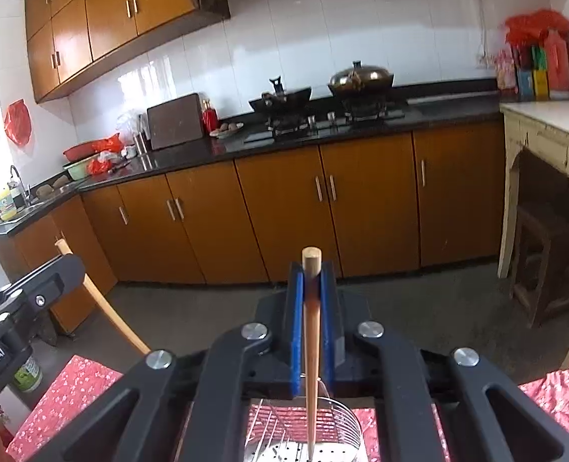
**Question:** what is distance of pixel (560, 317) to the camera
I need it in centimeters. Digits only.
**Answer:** 81.1

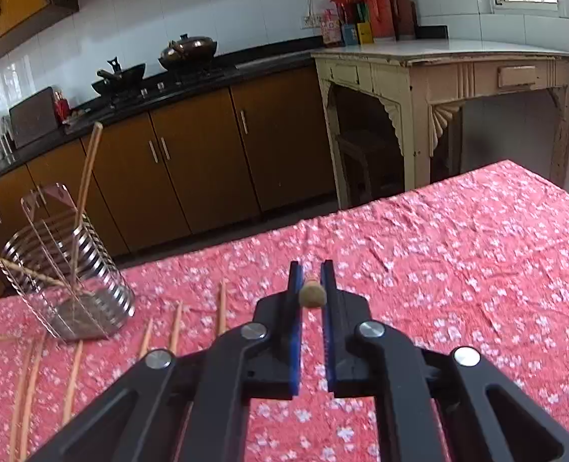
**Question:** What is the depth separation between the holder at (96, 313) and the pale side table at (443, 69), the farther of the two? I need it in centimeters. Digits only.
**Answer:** 24.3

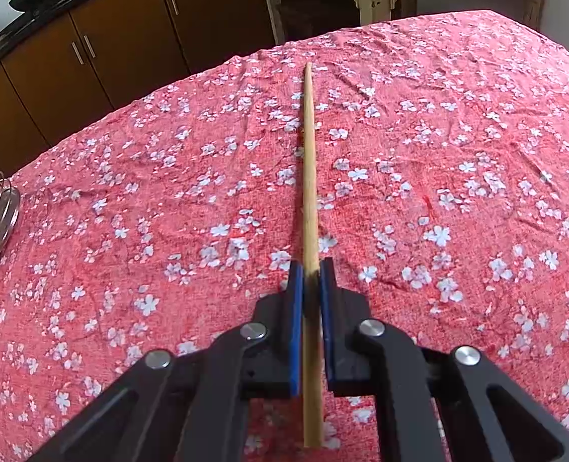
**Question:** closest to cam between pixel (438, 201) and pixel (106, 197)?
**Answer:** pixel (438, 201)

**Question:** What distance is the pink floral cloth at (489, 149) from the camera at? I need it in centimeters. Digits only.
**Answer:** 15.1

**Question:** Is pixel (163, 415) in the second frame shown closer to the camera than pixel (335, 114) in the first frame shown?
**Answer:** Yes

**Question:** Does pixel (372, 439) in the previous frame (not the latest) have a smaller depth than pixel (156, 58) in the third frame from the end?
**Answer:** Yes

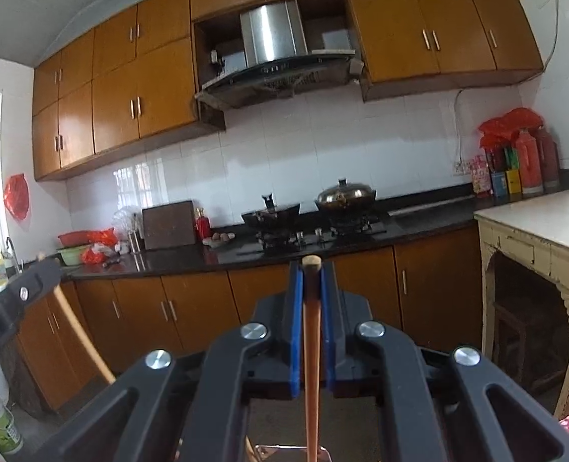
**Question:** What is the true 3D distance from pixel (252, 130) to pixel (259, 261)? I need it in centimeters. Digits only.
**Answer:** 87.0

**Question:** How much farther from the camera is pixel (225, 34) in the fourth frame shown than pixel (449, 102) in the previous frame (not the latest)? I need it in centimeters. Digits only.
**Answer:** 144.2

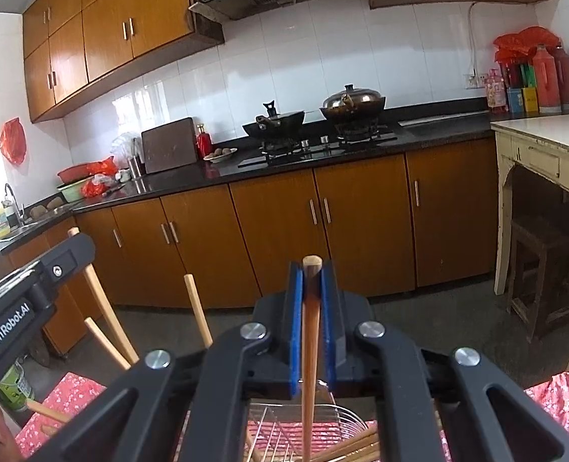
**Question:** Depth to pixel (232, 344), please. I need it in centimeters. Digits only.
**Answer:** 7.7

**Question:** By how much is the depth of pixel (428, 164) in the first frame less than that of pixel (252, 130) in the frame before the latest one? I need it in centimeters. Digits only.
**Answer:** 70.3

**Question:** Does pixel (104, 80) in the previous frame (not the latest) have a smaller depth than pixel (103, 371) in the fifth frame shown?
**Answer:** No

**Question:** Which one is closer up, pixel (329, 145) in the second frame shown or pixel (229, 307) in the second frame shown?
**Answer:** pixel (229, 307) in the second frame shown

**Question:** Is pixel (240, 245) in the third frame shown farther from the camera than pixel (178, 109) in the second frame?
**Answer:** No

